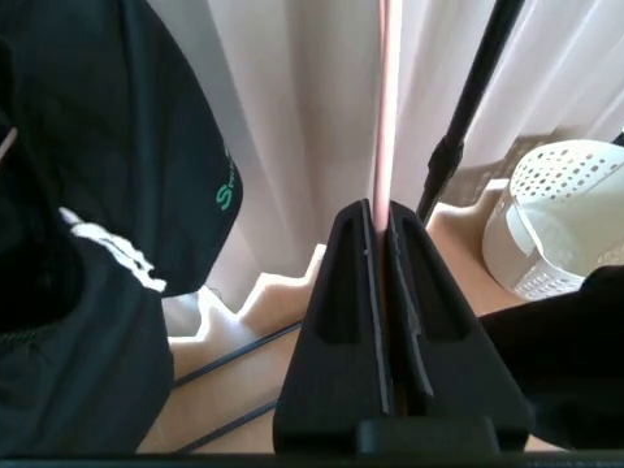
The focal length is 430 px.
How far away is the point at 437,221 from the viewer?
1.295 meters

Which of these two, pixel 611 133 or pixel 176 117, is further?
pixel 611 133

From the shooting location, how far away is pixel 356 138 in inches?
29.33

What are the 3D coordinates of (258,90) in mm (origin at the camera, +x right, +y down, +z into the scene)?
(-66, -177, 529)

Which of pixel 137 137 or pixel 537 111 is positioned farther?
pixel 537 111

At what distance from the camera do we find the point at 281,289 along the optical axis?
48.83 inches

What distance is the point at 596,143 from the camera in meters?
1.010

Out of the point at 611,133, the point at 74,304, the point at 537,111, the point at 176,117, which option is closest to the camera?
the point at 74,304

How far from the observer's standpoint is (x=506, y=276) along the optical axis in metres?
1.131

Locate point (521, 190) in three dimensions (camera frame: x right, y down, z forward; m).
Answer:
(0.617, -0.129, 1.200)

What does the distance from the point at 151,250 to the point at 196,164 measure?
0.107 meters

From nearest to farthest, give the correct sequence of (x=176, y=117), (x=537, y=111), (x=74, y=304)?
(x=74, y=304) < (x=176, y=117) < (x=537, y=111)

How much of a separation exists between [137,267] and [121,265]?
0.073 feet

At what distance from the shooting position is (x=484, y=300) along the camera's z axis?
3.884 feet

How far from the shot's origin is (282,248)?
1022mm

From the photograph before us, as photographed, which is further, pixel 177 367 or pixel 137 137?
pixel 177 367

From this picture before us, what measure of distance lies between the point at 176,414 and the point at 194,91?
37.36 inches

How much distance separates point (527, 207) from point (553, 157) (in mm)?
220

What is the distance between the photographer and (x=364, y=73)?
0.612 m

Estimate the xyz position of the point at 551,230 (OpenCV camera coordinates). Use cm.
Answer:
(71.1, -1.0, 120.4)

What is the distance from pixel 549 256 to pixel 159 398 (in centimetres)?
109.5

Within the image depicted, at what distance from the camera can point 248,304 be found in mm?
1225

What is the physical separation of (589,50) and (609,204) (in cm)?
50.8
